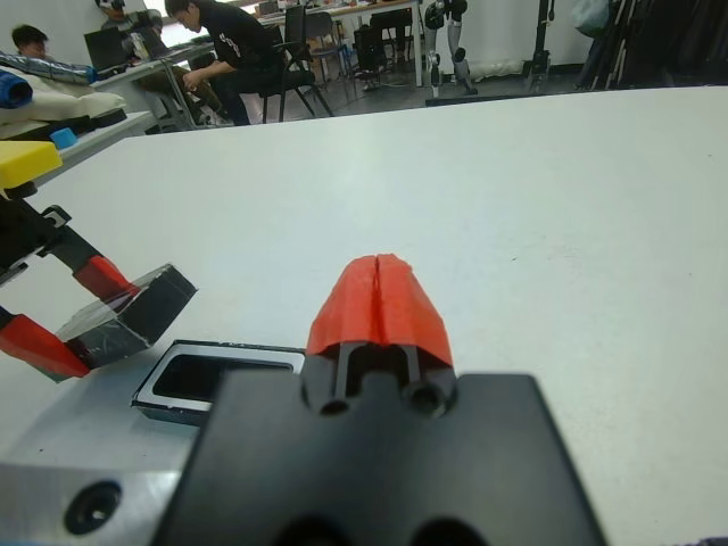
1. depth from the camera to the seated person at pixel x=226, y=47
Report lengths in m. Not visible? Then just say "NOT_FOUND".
2.48
